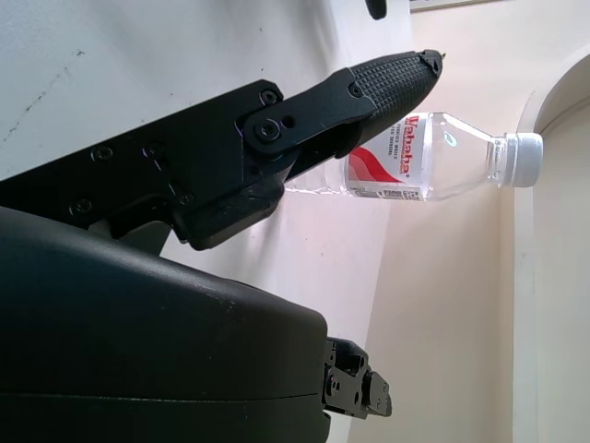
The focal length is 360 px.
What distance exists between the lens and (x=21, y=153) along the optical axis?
116 millimetres

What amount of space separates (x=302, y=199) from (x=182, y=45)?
0.613ft

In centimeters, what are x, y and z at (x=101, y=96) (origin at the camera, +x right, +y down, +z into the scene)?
(-7.8, -4.9, 14.0)

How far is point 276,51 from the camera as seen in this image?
0.26 m

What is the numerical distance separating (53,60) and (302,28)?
8.90 inches

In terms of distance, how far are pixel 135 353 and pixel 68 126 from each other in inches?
4.29

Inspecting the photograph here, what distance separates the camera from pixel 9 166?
4.45 inches

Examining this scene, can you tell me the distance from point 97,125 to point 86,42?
30 mm

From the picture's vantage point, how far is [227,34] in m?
0.21

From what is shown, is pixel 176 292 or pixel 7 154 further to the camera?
pixel 7 154

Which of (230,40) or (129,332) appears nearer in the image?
(129,332)

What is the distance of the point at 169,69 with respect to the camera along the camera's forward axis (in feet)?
0.56

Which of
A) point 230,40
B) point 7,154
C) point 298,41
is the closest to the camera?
point 7,154

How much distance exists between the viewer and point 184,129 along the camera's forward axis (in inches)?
3.00

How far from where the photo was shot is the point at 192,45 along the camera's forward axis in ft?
0.60

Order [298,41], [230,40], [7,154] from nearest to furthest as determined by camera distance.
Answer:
1. [7,154]
2. [230,40]
3. [298,41]

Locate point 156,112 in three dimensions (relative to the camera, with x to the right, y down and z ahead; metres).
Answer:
(-0.067, -0.050, 0.165)

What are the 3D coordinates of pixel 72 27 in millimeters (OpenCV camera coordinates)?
(-82, -69, 127)

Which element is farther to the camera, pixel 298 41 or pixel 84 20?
pixel 298 41

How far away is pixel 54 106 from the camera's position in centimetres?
12.4

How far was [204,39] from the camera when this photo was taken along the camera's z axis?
19.0cm

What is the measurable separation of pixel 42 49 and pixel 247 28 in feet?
0.44

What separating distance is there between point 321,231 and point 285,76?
168 millimetres
